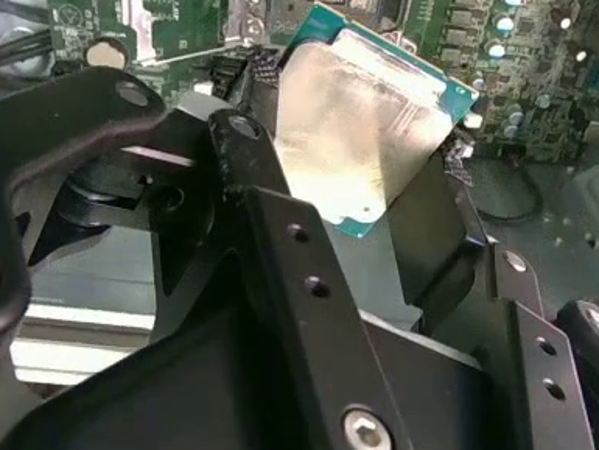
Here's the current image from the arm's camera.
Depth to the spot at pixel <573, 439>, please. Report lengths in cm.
7.9 cm
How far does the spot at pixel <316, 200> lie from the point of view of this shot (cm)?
15.8 cm
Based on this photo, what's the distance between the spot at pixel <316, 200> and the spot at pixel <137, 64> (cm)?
21.2 cm
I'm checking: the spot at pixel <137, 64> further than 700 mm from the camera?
no
